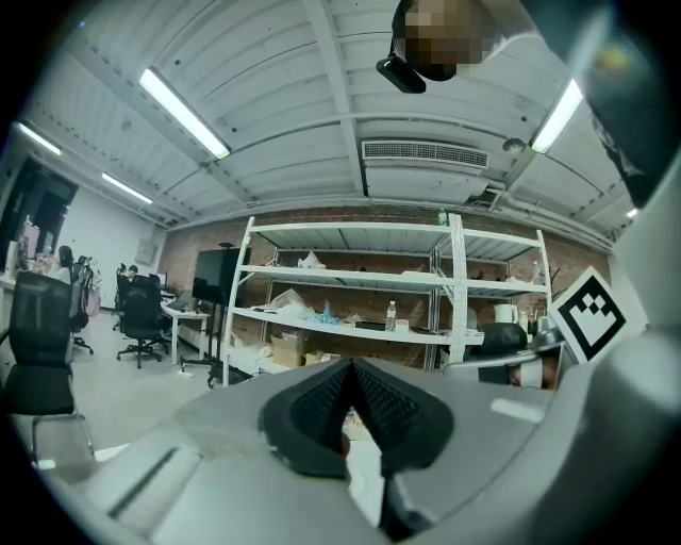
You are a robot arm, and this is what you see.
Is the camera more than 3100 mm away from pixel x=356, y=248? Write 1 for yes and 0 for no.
0
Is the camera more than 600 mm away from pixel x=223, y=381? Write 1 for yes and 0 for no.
1
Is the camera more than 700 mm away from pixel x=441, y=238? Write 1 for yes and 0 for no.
1
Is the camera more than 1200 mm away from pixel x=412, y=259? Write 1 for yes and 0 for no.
1
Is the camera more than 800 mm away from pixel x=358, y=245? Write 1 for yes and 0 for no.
1
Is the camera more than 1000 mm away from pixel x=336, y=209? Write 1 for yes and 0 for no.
1
